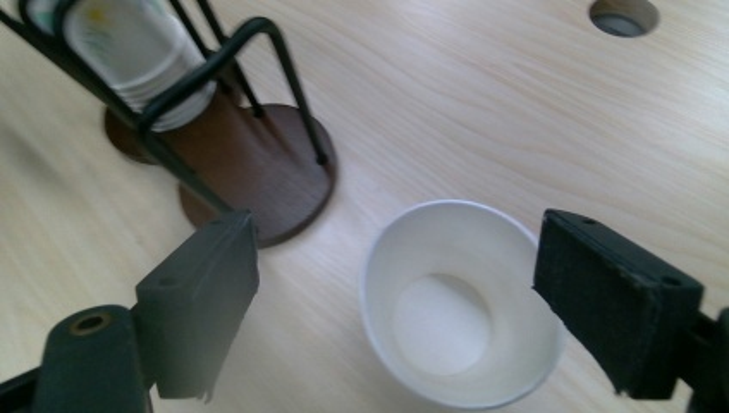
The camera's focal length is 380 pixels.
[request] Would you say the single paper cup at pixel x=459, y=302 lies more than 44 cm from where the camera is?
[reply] No
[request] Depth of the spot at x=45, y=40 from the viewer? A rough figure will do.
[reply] Roughly 17 cm
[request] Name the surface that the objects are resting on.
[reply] They are on a light-coloured tabletop with a wood grain.
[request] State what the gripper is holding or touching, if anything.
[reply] The gripper's fingers are open on either side of a white cup, and it doesn't appear to be gripping anything.
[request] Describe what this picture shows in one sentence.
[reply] An open white cup sits between two dark gripper fingers on a light wooden table, near a dark wire rack with a brown base that holds stacked white cups.
